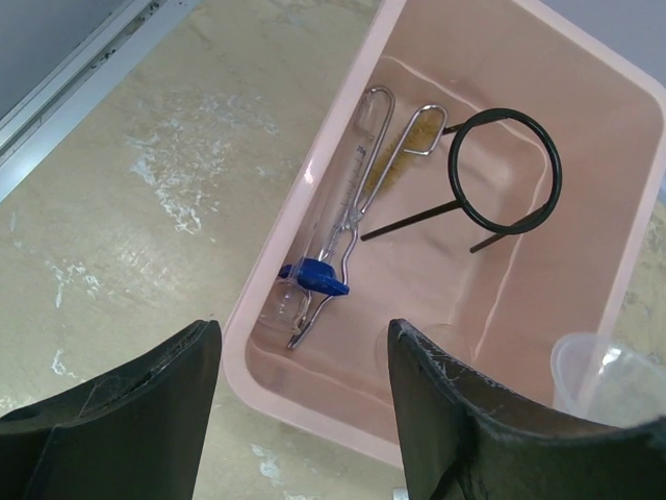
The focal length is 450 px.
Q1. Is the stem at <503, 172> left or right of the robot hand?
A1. right

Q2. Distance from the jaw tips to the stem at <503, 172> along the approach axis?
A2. 0.264 m

